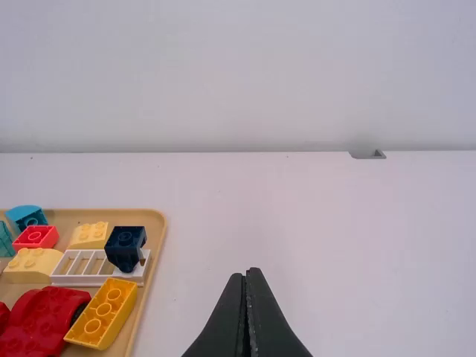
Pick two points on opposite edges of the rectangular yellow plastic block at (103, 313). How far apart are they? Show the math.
Actual size ~ 3.8 cm
Opposite edges: (88, 303), (122, 327)
Size in pixels = sqrt((122 - 88)**2 + (327 - 303)**2) = 42 px
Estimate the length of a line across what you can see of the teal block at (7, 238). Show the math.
Actual size ~ 3.4 cm
Opposite edges: (7, 227), (7, 256)
Size in pixels = 256 - 227 = 29 px
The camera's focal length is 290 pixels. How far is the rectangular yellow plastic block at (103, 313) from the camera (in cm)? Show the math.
Depth = focal length * actual size / size in pixels = 290 * 3.8 / 42 = 26.2 cm
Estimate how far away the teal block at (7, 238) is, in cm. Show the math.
Depth = focal length * actual size / size in pixels = 290 * 3.4 / 29 = 34.0 cm
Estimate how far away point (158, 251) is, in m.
0.341
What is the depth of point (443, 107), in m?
0.555
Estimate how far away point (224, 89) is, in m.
0.526
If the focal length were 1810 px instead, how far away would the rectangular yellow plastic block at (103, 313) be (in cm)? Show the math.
Depth = focal length * actual size / size in pixels = 1810 * 3.8 / 42 = 163.8 cm
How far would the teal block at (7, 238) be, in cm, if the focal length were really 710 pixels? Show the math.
Depth = focal length * actual size / size in pixels = 710 * 3.4 / 29 = 83.2 cm
